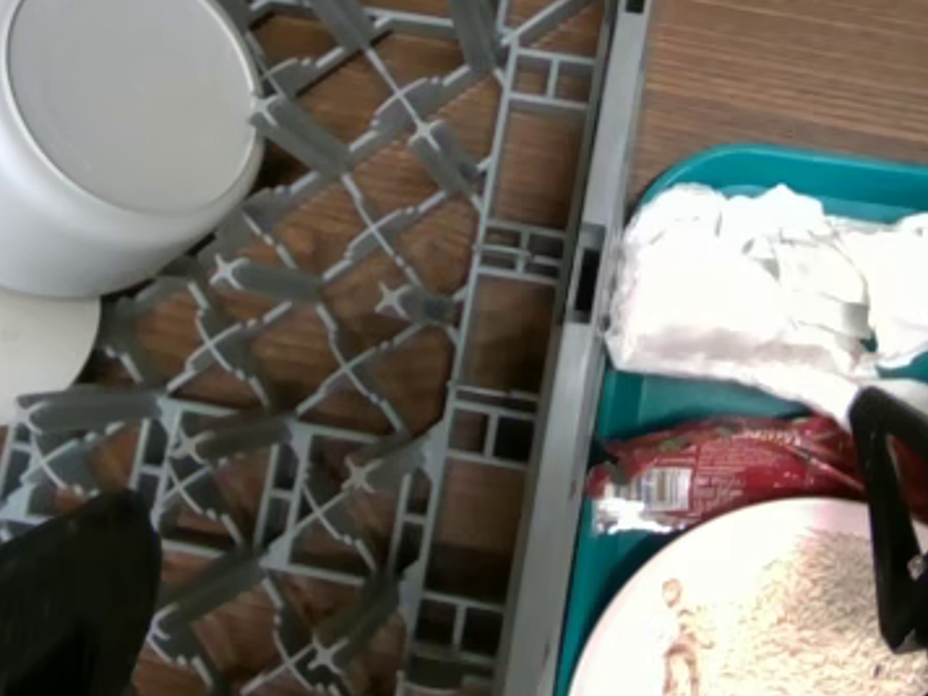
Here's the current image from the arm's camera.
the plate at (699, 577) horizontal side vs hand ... right
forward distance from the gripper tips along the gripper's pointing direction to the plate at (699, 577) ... 6.2 in
